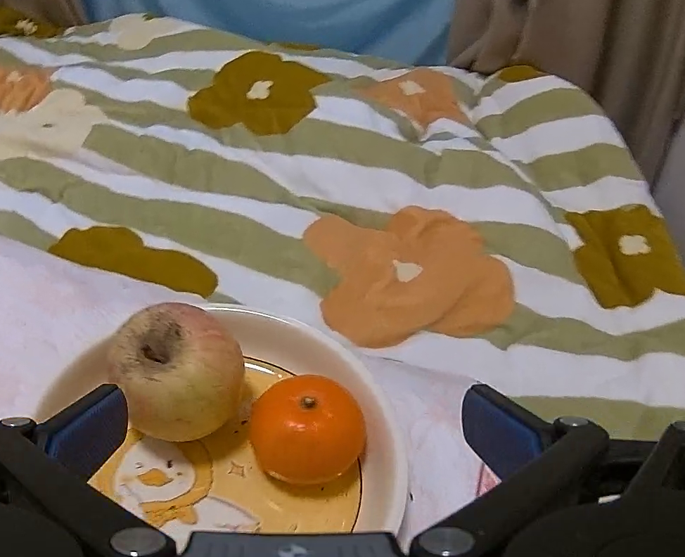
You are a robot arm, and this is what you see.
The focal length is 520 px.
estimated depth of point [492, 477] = 11.0 inches.
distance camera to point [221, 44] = 40.4 inches.
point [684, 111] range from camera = 41.8 inches.
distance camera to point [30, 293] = 13.3 inches.
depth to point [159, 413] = 9.1 inches.
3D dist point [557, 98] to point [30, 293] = 37.7 inches.
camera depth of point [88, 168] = 30.3 inches.
